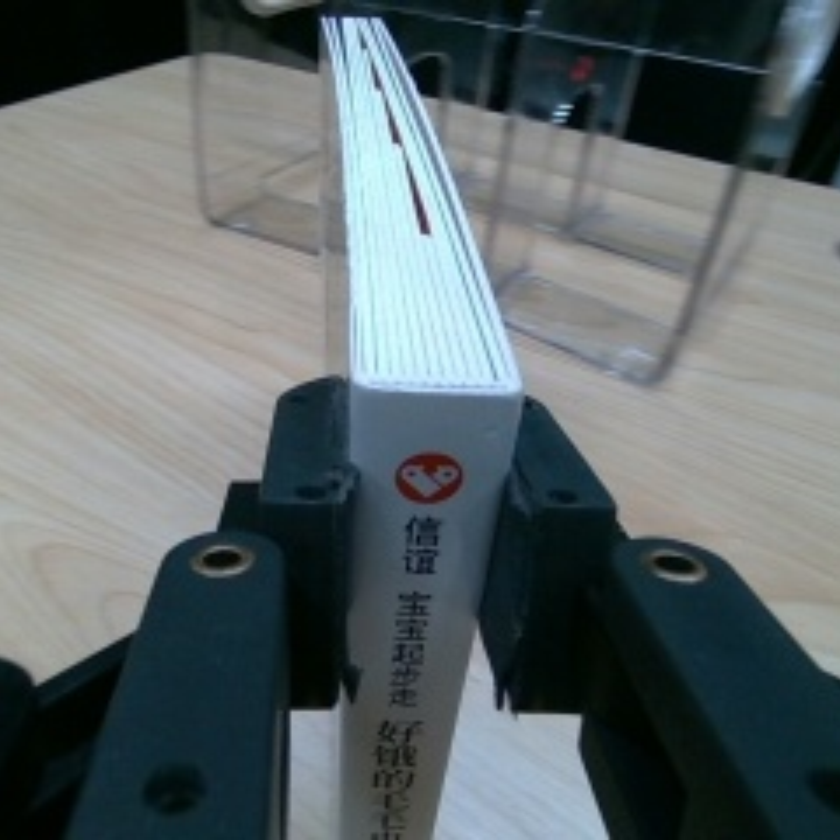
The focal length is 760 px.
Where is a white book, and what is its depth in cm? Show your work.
Pixel: (432, 369)
Opposite edges: (353, 429), (517, 425)
Size in the image = √((517 - 353)² + (429 - 425)²) = 164 px
Actual size ≈ 1.6 cm
Depth = focal length × actual size / size in the image = 760 × 1.6 / 164 = 7.4 cm
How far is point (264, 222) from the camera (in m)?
0.393
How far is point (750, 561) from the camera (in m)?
0.224
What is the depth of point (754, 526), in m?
0.235
